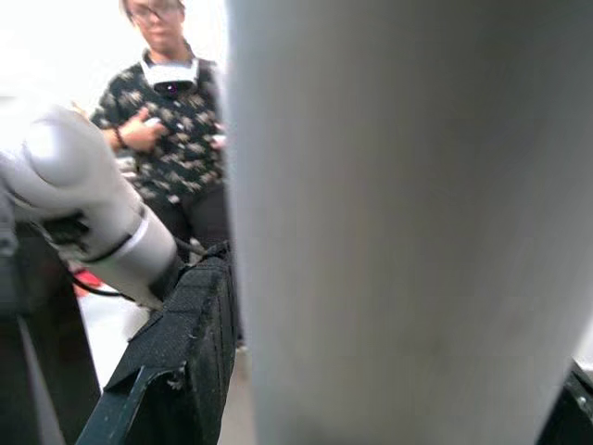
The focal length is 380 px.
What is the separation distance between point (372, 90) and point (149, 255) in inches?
10.23

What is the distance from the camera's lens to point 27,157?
0.672 feet

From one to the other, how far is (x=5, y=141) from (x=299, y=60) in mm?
221

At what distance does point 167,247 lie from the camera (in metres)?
0.29

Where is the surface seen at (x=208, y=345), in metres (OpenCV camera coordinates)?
(-0.016, 0.023, 0.069)

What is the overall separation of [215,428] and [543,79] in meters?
0.07

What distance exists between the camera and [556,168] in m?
0.05

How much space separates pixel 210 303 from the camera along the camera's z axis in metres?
0.07

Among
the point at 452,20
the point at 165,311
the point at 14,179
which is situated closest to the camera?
the point at 452,20

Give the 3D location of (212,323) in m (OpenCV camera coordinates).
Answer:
(-0.016, 0.020, 0.072)

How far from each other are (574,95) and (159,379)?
0.228ft

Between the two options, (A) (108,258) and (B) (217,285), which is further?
(A) (108,258)

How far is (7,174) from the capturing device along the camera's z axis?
0.663ft

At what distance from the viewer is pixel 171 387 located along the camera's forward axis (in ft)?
0.20

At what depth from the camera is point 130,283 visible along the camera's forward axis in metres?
0.27

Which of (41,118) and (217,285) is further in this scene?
(41,118)

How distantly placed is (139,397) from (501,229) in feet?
0.19

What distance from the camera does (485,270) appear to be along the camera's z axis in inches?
1.95

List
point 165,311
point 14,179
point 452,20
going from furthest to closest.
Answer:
point 14,179 → point 165,311 → point 452,20

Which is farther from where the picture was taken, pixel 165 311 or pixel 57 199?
pixel 57 199

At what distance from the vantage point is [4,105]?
0.21 meters

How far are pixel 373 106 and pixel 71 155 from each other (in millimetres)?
223

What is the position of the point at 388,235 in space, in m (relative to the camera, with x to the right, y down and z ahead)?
(0.012, 0.002, 0.048)
